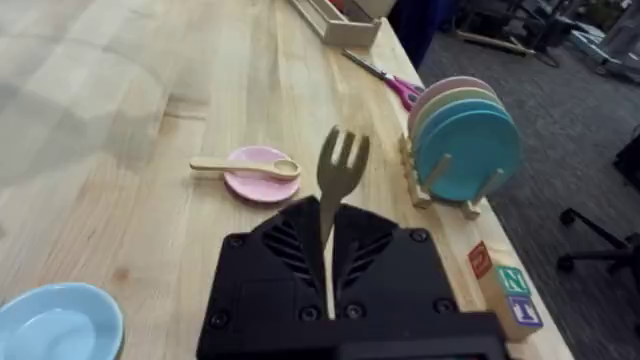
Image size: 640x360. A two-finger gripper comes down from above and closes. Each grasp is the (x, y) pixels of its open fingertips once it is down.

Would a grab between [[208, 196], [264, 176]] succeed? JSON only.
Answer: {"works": false, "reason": "finger_hits_object"}

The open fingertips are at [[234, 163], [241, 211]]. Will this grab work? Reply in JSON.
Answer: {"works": true}

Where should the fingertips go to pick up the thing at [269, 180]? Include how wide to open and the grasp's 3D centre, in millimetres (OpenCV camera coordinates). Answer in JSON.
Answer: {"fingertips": [[227, 209], [263, 160]], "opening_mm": 79, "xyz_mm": [-78, 8, 369]}

